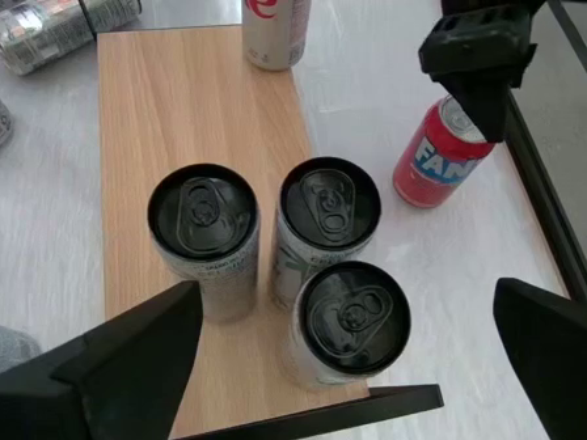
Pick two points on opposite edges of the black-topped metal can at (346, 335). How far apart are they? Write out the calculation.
Real size ≈ 5.3 cm
Edges: (330, 268), (357, 378)
Apparent size = √((357 - 330)² + (378 - 268)²) = 113 px
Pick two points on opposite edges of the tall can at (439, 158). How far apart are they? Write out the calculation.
Real size ≈ 6.1 cm
Edges: (414, 135), (463, 180)
Apparent size = √((463 - 414)² + (180 - 135)²) = 67 px
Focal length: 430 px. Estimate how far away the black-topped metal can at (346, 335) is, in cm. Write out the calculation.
Distance from the camera = focal length × real size / apparent size = 430 × 5.3 / 113 = 20.2 cm
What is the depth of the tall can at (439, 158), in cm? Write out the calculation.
Distance from the camera = focal length × real size / apparent size = 430 × 6.1 / 67 = 39.1 cm
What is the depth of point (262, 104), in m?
0.431
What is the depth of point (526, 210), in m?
0.476
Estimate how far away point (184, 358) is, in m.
0.093
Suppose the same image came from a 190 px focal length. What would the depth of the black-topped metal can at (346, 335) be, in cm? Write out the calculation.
Distance from the camera = focal length × real size / apparent size = 190 × 5.3 / 113 = 8.9 cm
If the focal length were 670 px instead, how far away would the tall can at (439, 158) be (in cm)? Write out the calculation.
Distance from the camera = focal length × real size / apparent size = 670 × 6.1 / 67 = 61.0 cm
